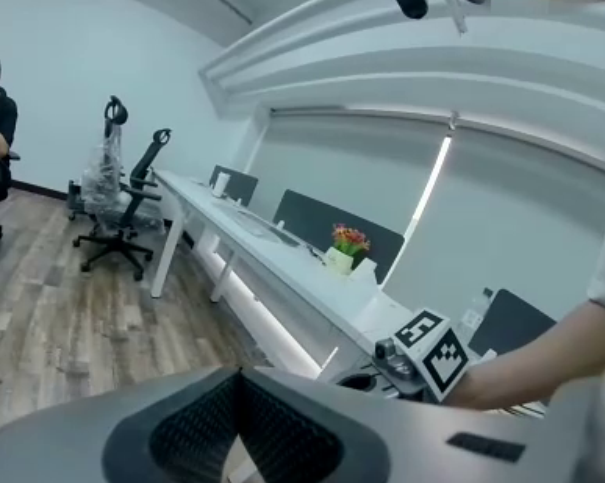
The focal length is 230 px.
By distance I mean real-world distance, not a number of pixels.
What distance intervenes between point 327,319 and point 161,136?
2339mm

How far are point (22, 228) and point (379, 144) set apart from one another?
2.679 m

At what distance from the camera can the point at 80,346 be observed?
67.9 cm

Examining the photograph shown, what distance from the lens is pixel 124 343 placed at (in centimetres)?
86.4

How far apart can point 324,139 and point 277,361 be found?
1.646 meters

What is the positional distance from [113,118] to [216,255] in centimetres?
171.8

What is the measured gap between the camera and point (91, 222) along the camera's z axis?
5.709 ft

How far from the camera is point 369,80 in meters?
1.409

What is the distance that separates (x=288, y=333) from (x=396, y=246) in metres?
1.043

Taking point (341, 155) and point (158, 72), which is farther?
point (158, 72)

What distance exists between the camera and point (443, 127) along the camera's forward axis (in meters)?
1.273

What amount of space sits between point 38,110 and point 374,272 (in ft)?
10.844

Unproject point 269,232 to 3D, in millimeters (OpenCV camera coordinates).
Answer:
(-146, -43, 1065)

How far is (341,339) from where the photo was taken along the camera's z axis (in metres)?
0.493

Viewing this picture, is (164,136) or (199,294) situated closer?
(199,294)

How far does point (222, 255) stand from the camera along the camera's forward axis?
7.941 feet

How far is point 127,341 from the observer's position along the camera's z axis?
0.884m

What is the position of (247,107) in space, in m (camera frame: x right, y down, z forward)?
(-0.532, -1.479, 2.350)

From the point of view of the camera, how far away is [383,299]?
0.893 metres

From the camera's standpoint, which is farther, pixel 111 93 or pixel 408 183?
pixel 111 93

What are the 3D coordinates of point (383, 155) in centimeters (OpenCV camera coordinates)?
(52.6, -53.7, 148.8)
